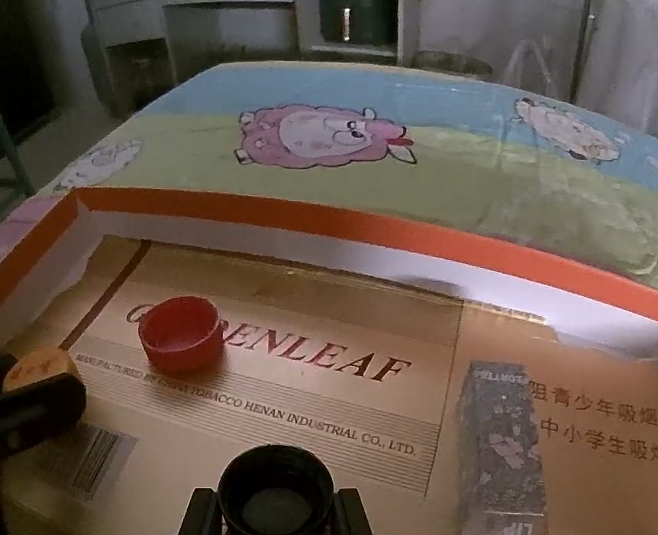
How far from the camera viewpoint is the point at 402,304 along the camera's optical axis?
0.181m

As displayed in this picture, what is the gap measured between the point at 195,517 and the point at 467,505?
2.83 inches

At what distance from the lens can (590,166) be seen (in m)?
0.290

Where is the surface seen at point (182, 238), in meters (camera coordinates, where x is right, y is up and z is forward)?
(-0.065, 0.015, 0.208)

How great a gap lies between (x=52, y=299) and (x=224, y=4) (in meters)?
1.767

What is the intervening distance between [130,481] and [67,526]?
2.6 cm

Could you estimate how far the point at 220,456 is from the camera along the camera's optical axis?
13.2cm

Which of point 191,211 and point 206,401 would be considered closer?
point 206,401

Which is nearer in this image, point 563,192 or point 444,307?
point 444,307

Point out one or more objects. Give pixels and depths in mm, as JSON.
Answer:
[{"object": "black cap", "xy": [276, 499], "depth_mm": 112}]

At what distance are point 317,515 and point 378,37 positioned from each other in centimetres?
156.1

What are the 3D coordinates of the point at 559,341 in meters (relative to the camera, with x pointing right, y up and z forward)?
(0.090, -0.024, 0.166)

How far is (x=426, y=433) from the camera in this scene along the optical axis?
0.139m

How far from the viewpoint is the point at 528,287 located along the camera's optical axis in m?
0.168

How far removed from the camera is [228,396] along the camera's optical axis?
14.9 centimetres

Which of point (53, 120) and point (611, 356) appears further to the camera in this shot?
point (53, 120)

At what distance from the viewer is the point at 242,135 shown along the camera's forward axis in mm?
311

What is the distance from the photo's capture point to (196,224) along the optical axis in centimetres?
20.0
